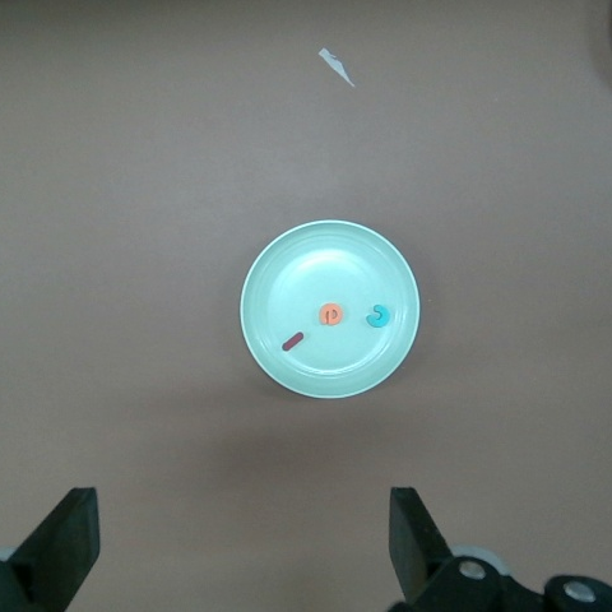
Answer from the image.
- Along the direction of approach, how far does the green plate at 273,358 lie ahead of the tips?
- 15.5 in
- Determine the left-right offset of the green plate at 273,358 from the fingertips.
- right: 0.2 in
